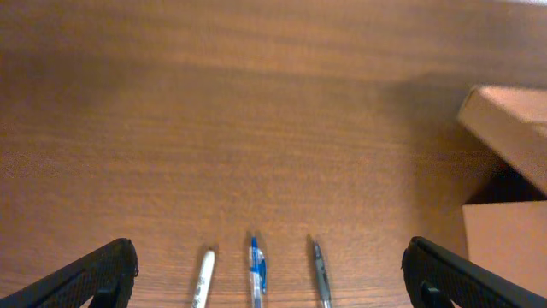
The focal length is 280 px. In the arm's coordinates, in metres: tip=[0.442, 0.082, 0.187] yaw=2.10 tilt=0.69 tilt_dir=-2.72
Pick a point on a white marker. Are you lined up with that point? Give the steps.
White marker: at (203, 281)
Going straight down, the gripper lands at: (255, 231)
Gap right in the image ≈ -0.048 m
Gap up in the image ≈ -0.047 m
Image right, in the arm's axes = (cos(yaw), sin(yaw)) = (cos(2.10), sin(2.10)) = (-0.505, 0.863)
Image up, in the arm's axes = (-sin(yaw), cos(yaw)) = (-0.863, -0.505)
Move = gap right * image right + gap up * image up = -0.048 * (-0.505, 0.863) + (-0.047) * (-0.863, -0.505) = (0.065, -0.018) m
New position = tip + move = (0.442, 0.082) + (0.065, -0.018) = (0.507, 0.064) m
Length of the move = sqrt(0.065^2 + (-0.018)^2) = 0.067 m
Lined up (within 0.02 m)? 0.067 >= 0.02, so no
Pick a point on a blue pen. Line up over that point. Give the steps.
Blue pen: at (257, 261)
Going straight down, the gripper lands at: (255, 231)
Gap right in the image ≈ 0.003 m
Gap up in the image ≈ -0.028 m
Image right, in the arm's axes = (cos(yaw), sin(yaw)) = (cos(2.10), sin(2.10)) = (-0.505, 0.863)
Image up, in the arm's axes = (-sin(yaw), cos(yaw)) = (-0.863, -0.505)
Move = gap right * image right + gap up * image up = 0.003 * (-0.505, 0.863) + (-0.028) * (-0.863, -0.505) = (0.023, 0.017) m
New position = tip + move = (0.442, 0.082) + (0.023, 0.017) = (0.465, 0.099) m
Length of the move = sqrt(0.023^2 + 0.017^2) = 0.029 m
Lined up to begin with (within 0.02 m)? 0.029 >= 0.02, so no
